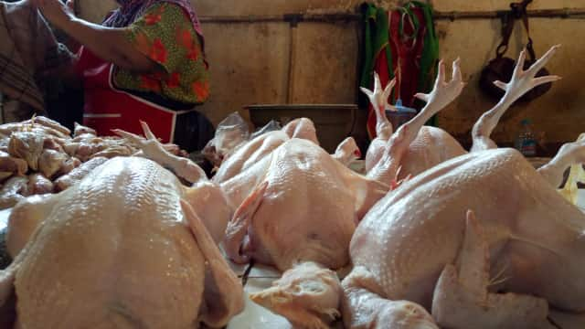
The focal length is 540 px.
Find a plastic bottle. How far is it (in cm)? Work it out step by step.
Location: (526, 140)
Edges: (525, 119), (527, 156)
Span in pixels = sqrt((527 - 525)^2 + (156 - 119)^2) = 37 px
Real span: about 11.9 cm
Depth = focal length * real span / span in pixels = 540 * 11.9 / 37 = 173.7 cm
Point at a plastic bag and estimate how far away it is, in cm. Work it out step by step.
Location: (227, 138)
Edges: (209, 160), (242, 118)
Span in pixels = sqrt((242 - 209)^2 + (160 - 118)^2) = 53 px
Real span: about 11.6 cm
Depth = focal length * real span / span in pixels = 540 * 11.6 / 53 = 118.2 cm
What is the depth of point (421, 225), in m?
0.591
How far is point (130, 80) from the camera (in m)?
1.263
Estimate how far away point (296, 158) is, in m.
0.751
